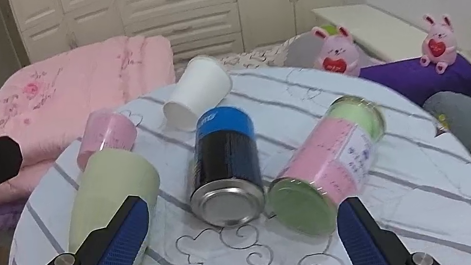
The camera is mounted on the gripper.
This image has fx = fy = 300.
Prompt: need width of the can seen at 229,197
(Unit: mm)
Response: 57 millimetres

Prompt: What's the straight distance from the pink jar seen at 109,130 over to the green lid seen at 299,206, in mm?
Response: 230 millimetres

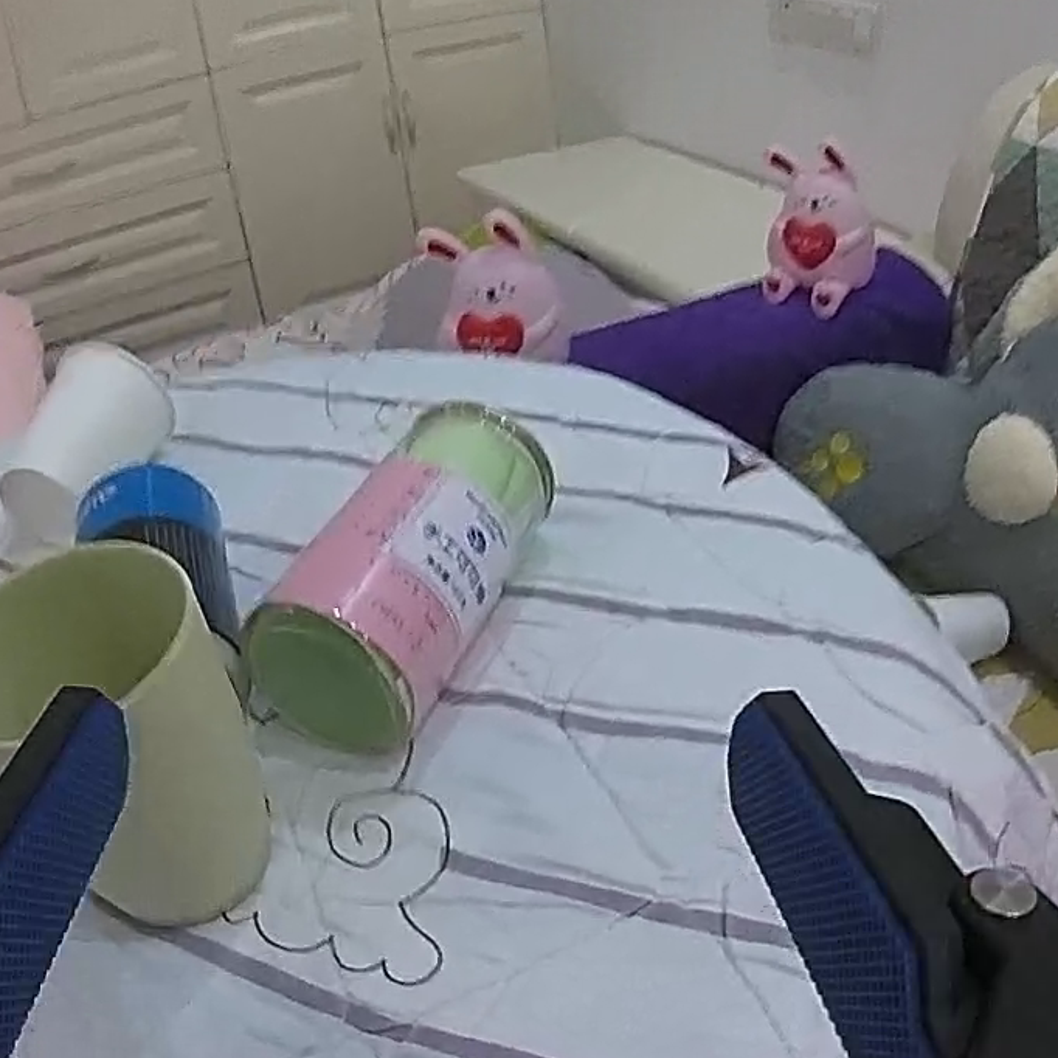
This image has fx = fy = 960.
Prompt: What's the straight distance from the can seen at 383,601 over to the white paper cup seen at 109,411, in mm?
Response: 228 millimetres

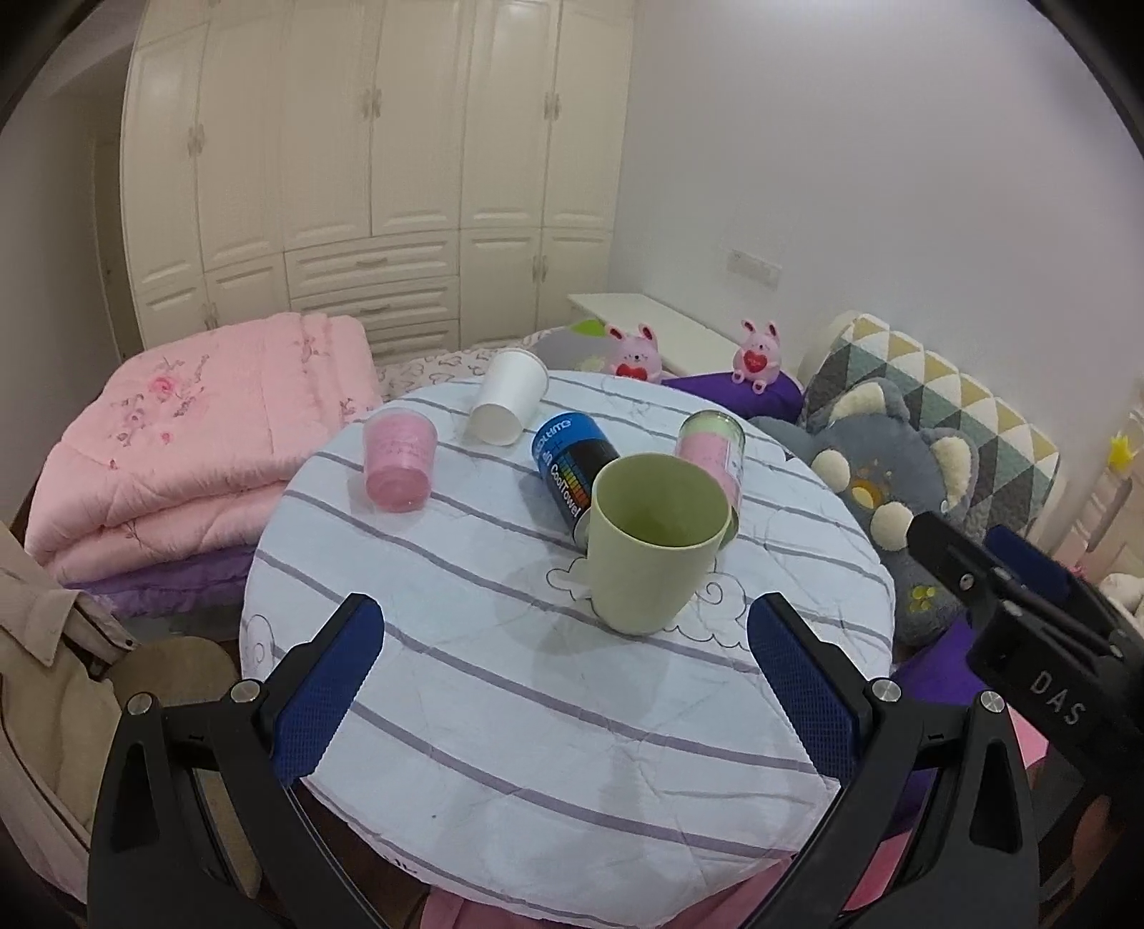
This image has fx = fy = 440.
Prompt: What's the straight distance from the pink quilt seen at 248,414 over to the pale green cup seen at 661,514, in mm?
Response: 866 millimetres

